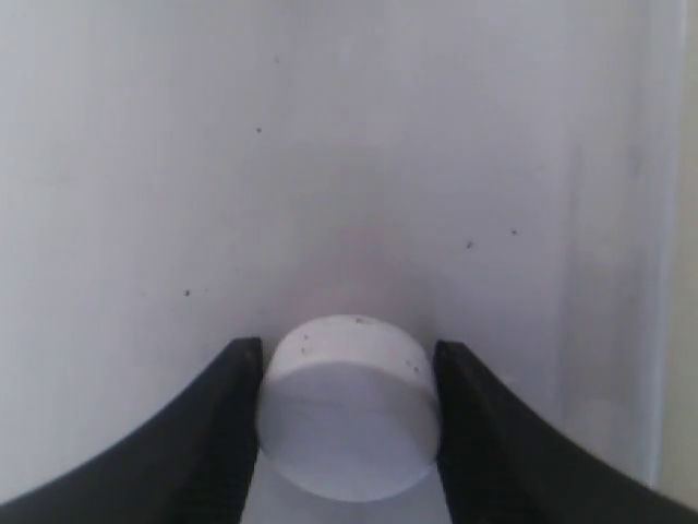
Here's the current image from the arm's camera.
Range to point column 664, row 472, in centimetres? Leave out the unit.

12.8

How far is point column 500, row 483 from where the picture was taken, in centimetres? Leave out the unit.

7.5

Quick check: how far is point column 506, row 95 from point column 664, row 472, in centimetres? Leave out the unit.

9.6

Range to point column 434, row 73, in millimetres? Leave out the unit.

115

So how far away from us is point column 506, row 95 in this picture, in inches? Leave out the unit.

4.6

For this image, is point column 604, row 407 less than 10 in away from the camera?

Yes

